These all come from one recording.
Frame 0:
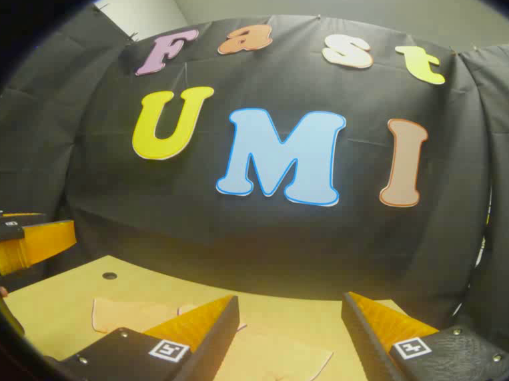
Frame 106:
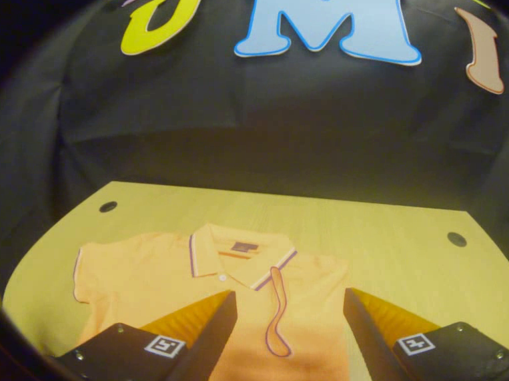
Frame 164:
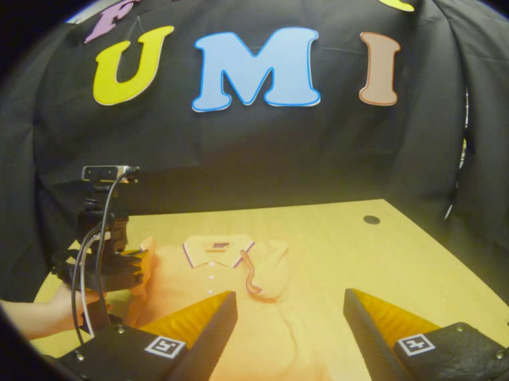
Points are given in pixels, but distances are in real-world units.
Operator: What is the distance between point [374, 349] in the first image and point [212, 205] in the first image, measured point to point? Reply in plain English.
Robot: roughly 582 millimeters
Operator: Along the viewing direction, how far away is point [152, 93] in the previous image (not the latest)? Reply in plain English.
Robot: Approximately 418 millimeters.
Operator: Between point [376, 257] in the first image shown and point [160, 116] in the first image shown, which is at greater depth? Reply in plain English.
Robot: It would be point [160, 116] in the first image shown.
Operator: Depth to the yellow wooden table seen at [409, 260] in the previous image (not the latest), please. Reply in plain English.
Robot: Looks like 266 millimeters.
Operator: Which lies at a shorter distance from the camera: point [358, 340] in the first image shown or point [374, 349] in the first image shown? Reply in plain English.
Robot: Point [374, 349] in the first image shown is nearer the lens.
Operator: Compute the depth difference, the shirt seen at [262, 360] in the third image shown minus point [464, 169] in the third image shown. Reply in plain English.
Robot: Something like -262 millimeters.
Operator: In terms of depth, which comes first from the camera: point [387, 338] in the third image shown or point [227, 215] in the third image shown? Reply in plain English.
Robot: Looks like point [387, 338] in the third image shown.
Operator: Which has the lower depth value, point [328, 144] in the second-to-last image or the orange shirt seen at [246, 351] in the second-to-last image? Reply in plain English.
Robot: Going with the orange shirt seen at [246, 351] in the second-to-last image.
